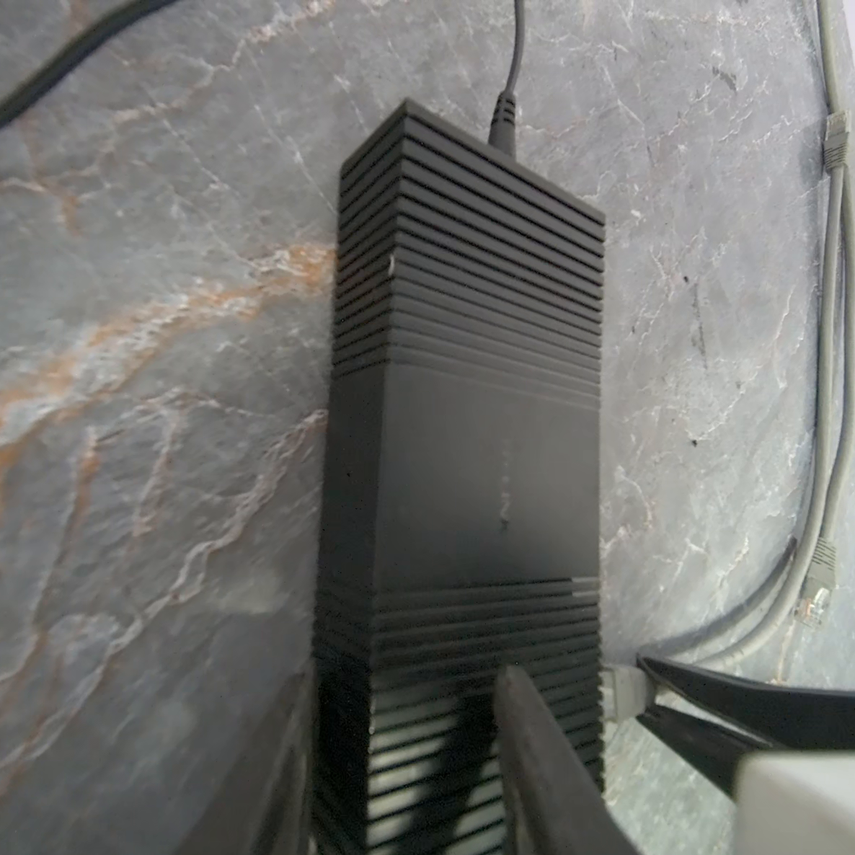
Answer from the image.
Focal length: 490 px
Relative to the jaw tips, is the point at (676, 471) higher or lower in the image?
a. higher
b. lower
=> a
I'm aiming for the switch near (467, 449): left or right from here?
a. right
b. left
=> a
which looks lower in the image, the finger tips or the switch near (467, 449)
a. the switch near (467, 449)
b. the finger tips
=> b
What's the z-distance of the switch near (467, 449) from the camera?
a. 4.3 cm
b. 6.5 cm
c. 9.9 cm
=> c
